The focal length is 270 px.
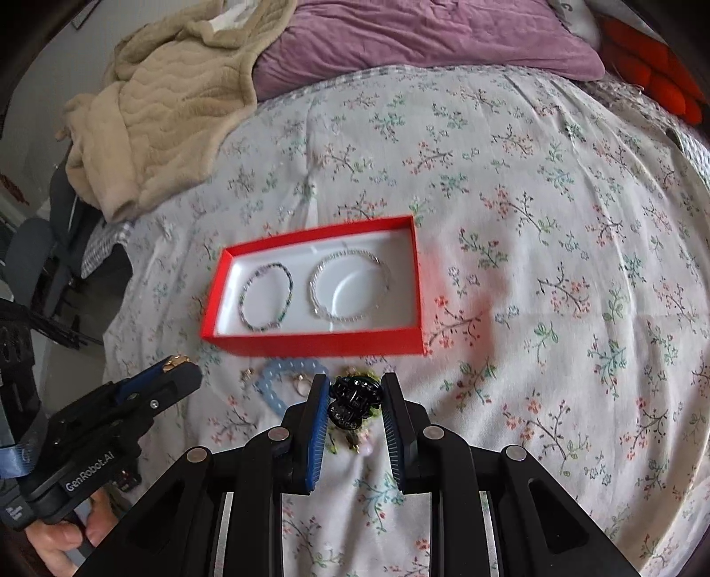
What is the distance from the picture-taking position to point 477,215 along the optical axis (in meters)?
0.24

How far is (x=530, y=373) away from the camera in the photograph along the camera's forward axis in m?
0.17

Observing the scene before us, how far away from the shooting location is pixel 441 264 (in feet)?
0.77

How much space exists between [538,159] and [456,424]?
0.30 meters

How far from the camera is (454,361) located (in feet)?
0.65

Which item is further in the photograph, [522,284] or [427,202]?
[427,202]

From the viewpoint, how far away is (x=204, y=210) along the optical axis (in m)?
0.39

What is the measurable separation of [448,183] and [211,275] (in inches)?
11.79

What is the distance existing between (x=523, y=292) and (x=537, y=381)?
75mm

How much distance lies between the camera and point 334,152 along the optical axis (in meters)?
0.30

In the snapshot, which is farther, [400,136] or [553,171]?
[400,136]

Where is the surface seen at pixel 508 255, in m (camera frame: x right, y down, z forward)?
(0.133, -0.050, 0.211)

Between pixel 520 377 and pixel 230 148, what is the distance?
1.704ft

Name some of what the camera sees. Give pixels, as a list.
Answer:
- crumpled beige quilted blanket (169, 102)
- pale blue bead bracelet (269, 393)

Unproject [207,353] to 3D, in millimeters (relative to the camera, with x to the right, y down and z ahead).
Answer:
(-159, 44, 259)

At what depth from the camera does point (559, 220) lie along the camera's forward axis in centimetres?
20.6

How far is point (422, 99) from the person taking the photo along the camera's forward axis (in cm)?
28.1

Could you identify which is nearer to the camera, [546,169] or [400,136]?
[546,169]
